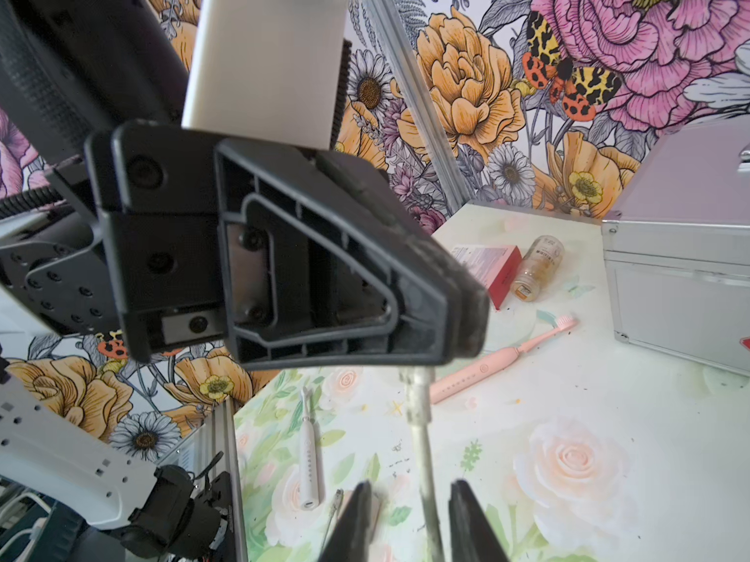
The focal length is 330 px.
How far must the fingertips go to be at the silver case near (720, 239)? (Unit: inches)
11.7 in

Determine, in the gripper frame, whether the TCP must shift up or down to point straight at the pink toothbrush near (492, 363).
down

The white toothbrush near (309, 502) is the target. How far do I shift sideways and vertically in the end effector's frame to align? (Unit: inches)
left 5.4 in and down 13.0 in

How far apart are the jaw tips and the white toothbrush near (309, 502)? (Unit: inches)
16.6 in

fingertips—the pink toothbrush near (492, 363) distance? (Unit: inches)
14.6 in

